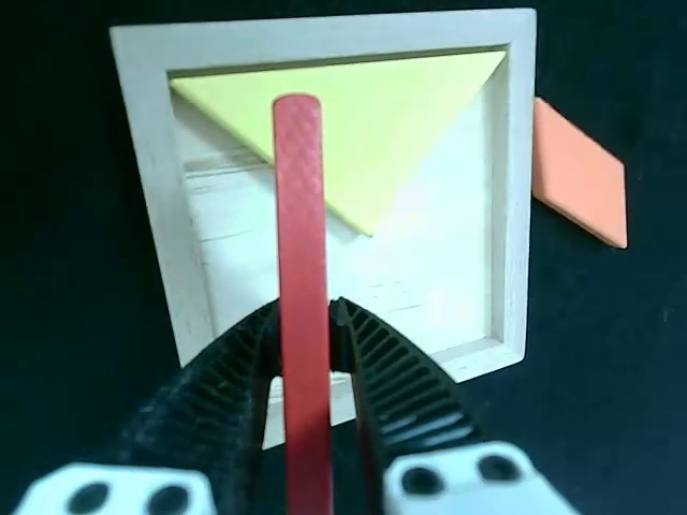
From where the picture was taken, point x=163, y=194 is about 130 mm away.
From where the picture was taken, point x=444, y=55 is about 152 mm away.
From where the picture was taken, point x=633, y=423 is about 252 mm away.
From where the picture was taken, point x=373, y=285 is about 165 mm away.
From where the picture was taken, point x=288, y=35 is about 133 mm away.
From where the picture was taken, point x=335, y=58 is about 139 mm away.
